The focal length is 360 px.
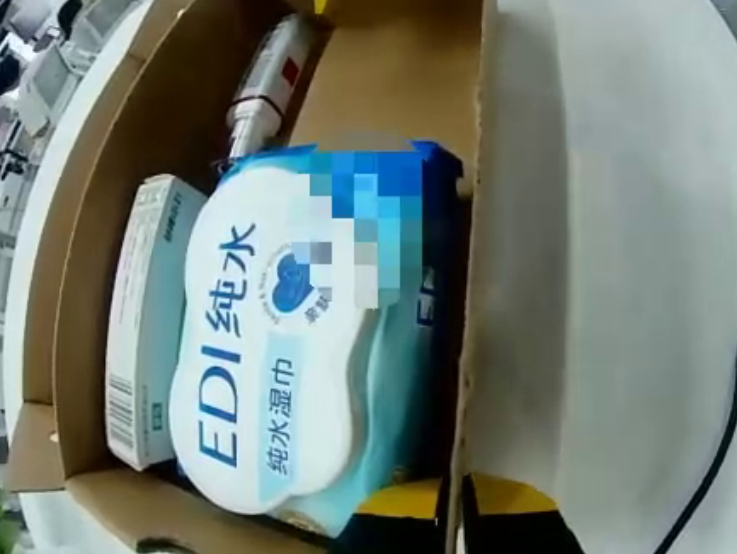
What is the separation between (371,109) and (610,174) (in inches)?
4.74

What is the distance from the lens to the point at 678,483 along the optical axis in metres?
0.087

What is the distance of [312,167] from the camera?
11.2 cm

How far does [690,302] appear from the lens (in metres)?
0.103

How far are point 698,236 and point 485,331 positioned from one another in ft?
0.353

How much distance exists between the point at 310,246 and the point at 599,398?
117mm

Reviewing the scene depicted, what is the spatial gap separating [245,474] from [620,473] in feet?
0.449

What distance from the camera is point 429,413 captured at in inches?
4.19

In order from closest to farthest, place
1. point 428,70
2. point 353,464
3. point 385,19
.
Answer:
point 353,464 → point 428,70 → point 385,19

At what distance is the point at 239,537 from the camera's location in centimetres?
8.7

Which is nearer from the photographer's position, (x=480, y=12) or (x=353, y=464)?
(x=353, y=464)

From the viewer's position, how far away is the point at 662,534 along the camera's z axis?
8.2 centimetres

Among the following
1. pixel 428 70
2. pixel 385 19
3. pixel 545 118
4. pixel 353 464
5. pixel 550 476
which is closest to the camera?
pixel 353 464

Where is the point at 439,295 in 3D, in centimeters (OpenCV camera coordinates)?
(2.2, 0.6, 10.9)

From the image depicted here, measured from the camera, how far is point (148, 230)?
12.3 cm

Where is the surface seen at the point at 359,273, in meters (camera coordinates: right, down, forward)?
(-0.002, -0.001, 0.091)

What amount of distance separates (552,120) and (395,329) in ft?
0.417

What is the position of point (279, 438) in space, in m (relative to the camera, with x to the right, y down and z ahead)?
(-0.026, 0.042, 0.089)

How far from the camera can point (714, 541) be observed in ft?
0.224

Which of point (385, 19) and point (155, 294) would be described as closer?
point (155, 294)

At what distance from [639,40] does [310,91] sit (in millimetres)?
201

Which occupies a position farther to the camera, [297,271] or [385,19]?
[385,19]

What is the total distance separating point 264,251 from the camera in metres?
0.102
